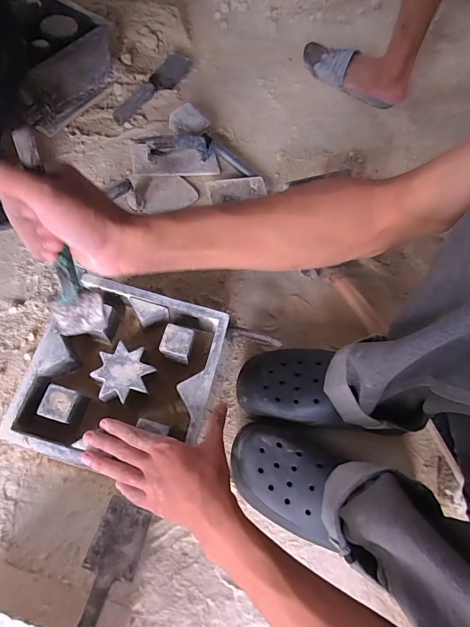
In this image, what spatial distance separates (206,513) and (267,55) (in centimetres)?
105.4

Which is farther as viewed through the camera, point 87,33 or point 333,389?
point 87,33

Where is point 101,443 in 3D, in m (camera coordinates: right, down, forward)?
(-0.156, 0.147, 0.391)

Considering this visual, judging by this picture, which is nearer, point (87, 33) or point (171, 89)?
point (87, 33)

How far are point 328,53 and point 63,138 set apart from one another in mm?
718

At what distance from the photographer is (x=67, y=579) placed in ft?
1.49

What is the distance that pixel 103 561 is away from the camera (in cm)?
42.1

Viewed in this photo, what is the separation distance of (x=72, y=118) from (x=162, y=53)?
0.32 metres

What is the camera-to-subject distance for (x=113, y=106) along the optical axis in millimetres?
741

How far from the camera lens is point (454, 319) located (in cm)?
22.1

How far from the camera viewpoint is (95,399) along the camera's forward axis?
47.3 cm

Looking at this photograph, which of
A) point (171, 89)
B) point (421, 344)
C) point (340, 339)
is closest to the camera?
point (421, 344)

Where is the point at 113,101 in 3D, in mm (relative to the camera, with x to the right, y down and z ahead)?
(-285, -485, 749)

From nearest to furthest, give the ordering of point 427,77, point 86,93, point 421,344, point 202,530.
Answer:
point 421,344 < point 202,530 < point 86,93 < point 427,77

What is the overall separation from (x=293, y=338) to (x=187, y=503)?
34.4 centimetres

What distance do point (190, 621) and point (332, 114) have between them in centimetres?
104.0

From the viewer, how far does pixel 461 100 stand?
981 mm

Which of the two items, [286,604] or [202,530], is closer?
[286,604]

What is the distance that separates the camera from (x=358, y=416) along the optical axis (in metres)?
0.44

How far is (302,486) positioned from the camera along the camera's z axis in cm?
47.3

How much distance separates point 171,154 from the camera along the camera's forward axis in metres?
0.70

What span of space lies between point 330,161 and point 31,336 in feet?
2.45

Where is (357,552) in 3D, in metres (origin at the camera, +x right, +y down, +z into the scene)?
(0.117, 0.236, 0.372)
